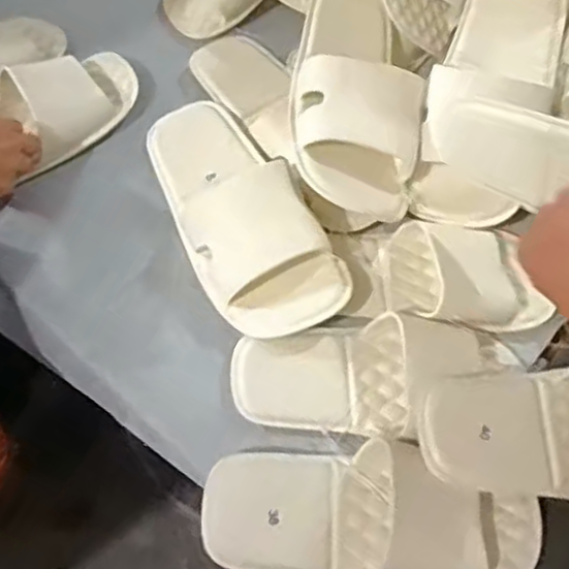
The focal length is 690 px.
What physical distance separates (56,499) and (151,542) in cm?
18.0

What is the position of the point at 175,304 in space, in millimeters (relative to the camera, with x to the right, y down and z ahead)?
(-96, 16, 601)

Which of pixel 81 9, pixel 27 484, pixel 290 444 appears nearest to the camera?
pixel 290 444

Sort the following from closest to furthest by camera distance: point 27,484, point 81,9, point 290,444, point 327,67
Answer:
1. point 290,444
2. point 327,67
3. point 81,9
4. point 27,484

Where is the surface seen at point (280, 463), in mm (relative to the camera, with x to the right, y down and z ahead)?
(-4, 129, 518)

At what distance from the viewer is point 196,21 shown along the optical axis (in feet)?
2.52

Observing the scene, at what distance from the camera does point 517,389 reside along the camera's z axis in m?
0.53

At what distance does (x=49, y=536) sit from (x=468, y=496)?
0.90 metres

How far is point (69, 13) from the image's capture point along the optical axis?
0.92 metres

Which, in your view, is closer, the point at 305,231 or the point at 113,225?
the point at 305,231

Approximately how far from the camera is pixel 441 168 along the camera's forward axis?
628 mm

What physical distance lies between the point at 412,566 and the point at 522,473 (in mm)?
115

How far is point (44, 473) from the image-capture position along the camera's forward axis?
1.19 meters

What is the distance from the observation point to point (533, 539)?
20.08 inches

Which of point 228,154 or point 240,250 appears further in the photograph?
point 228,154

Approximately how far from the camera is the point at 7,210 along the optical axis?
64.0 cm

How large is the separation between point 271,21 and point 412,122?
27.4 cm

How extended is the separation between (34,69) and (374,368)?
0.44m

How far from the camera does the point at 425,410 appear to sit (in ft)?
1.66

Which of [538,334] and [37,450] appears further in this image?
[37,450]

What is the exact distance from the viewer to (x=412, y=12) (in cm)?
66.6

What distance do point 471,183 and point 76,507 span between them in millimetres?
897

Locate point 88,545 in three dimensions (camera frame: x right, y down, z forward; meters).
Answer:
(-0.325, 0.425, 1.159)
